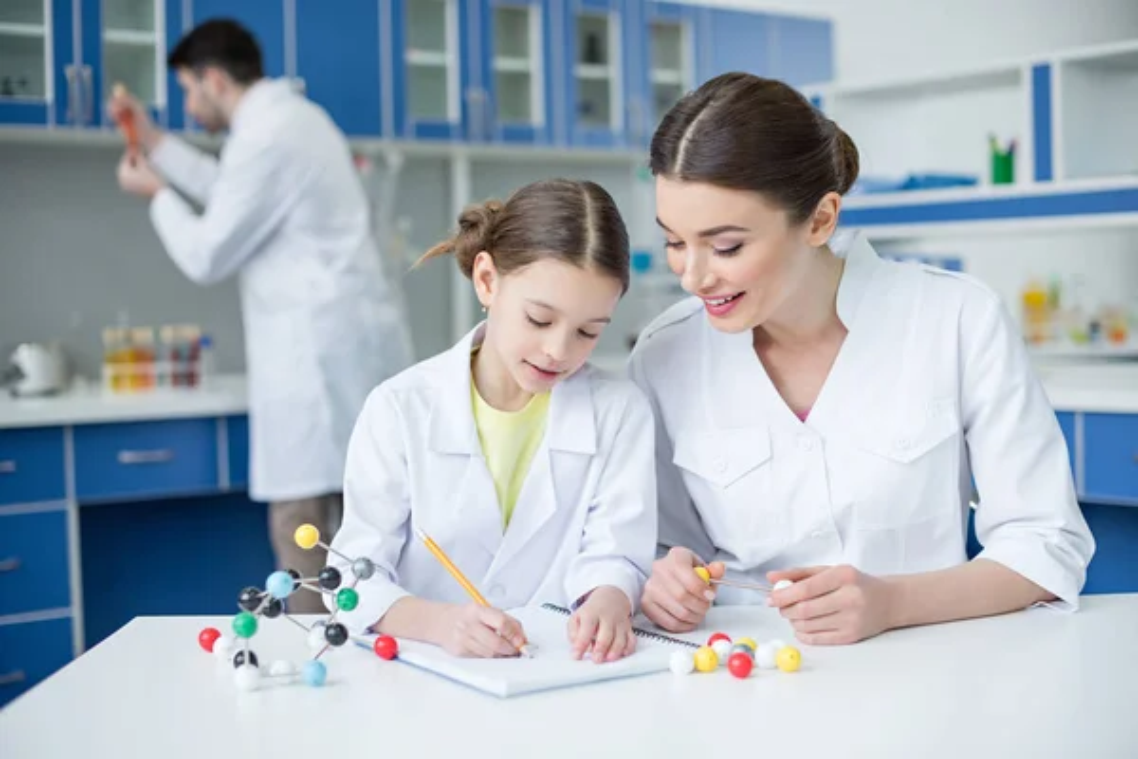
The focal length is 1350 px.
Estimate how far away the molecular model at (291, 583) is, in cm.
123.9
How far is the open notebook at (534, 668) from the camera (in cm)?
120.5
